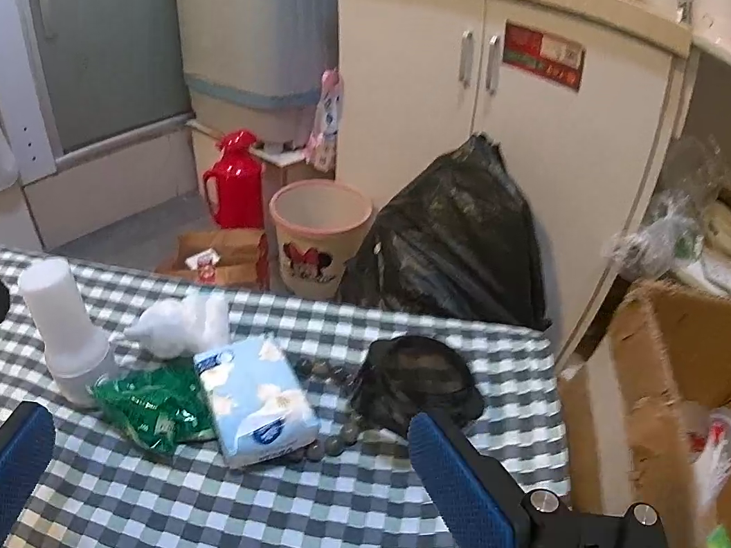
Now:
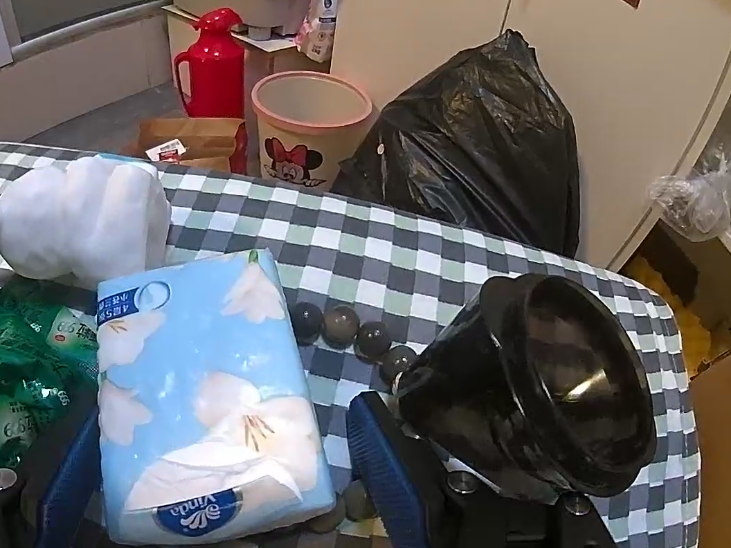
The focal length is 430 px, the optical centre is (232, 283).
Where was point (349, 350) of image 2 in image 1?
[327, 380]
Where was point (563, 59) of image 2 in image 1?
[522, 150]
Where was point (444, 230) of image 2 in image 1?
[382, 316]
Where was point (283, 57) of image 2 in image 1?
[294, 169]
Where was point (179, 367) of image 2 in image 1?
[248, 382]
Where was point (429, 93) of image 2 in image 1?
[413, 197]
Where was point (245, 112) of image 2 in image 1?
[265, 222]
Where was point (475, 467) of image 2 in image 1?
[391, 429]
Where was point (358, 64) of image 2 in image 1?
[358, 171]
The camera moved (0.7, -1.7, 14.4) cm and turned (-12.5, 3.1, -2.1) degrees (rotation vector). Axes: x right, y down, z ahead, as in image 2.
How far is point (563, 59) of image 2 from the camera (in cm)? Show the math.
Same point in image 1: (522, 150)
Lens distortion: too large to triangulate
Estimated depth ≈ 40.7 cm
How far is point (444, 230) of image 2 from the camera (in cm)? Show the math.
Same point in image 1: (382, 316)
Lens distortion: too large to triangulate
Estimated depth ≈ 15.7 cm
